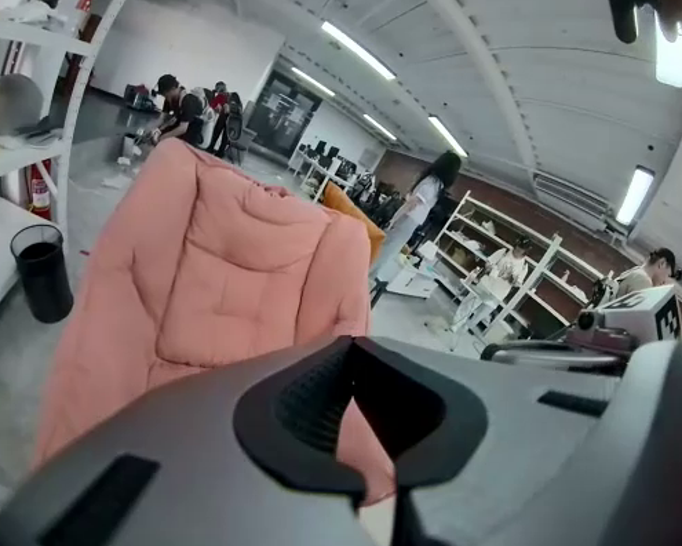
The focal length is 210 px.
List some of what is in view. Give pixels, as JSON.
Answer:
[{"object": "hall", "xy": [189, 109]}]

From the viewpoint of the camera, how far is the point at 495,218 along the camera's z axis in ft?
11.12

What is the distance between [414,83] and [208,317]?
412.8 centimetres

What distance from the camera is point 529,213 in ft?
9.77

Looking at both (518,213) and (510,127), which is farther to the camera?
(518,213)

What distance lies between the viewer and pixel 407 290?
2606 millimetres

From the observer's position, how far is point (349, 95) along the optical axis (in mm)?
3876

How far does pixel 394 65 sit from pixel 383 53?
293mm

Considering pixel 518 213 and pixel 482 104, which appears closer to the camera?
pixel 482 104

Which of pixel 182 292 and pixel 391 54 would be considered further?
pixel 391 54

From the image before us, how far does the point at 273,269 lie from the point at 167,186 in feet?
1.09

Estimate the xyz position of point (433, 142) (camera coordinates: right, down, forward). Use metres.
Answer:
(2.240, -3.105, 4.119)

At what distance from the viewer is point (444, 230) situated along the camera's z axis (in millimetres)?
4052

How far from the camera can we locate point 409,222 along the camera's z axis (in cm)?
183.0

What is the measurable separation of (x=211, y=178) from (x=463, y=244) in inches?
168.62

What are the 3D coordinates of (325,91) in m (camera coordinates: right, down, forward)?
(-0.416, -4.243, 3.790)

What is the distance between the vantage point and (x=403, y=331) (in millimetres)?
2006

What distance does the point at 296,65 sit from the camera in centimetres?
322.7
